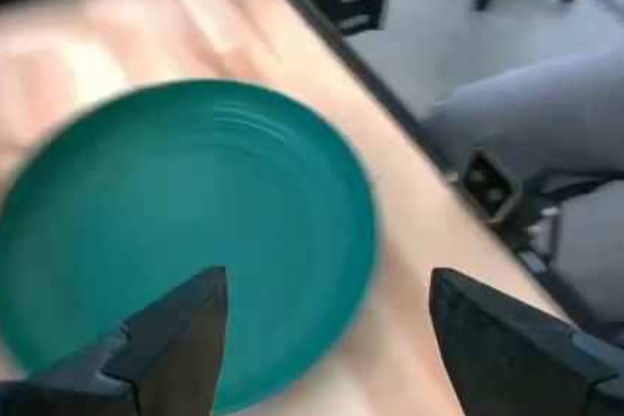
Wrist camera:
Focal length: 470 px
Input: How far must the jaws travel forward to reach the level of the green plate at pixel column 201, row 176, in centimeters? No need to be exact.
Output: 23
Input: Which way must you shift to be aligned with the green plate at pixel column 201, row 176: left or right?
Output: left
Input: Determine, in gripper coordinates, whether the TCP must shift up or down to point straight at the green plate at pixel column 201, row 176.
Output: down
